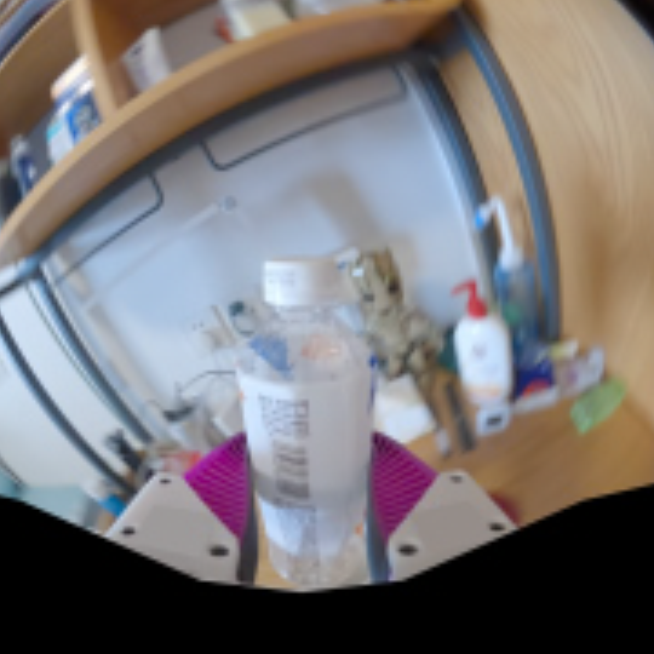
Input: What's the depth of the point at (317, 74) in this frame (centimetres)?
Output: 26.6
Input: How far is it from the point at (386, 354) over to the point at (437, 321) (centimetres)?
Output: 16.2
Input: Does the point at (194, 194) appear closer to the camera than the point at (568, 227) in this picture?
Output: no
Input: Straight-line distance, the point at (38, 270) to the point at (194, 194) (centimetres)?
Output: 33.6
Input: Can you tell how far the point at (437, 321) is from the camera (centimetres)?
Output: 51.3
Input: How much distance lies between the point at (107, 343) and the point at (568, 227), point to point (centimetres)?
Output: 72.8
